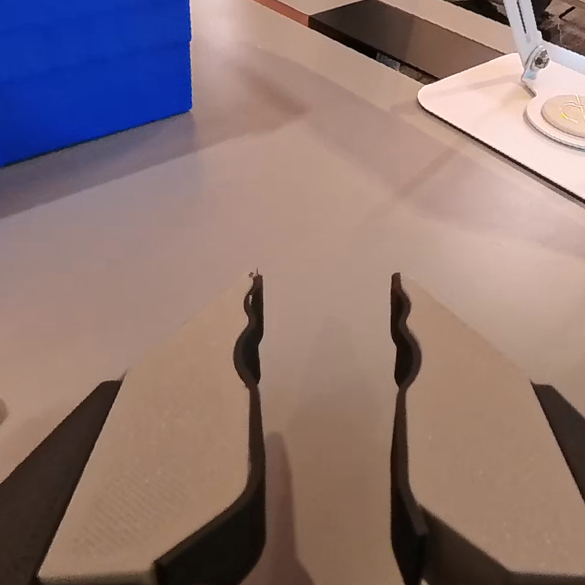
depth of the point at (64, 356)
(A) 0.527 m
(B) 1.121 m
(C) 0.248 m

C

which is nearer, the point at (167, 444) or the point at (361, 73)
(A) the point at (361, 73)
(B) the point at (167, 444)

B

Can you tell how far the grey table at (445, 180) is from the camera?
(A) 0.350 m
(B) 0.174 m

A

Distance of the point at (327, 252) from camera < 0.2 m?
(A) Yes
(B) No

B

Depth estimate for the point at (38, 510), please.
(A) 0.071 m
(B) 0.050 m
(C) 0.035 m
(D) 0.101 m

A

